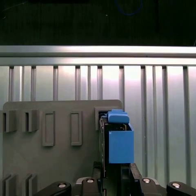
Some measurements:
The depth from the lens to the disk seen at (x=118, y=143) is 4.8 in.
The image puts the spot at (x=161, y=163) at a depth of 11.2 in.
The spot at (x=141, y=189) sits 3.7 in from the camera.
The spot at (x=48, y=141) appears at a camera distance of 10.7 in.
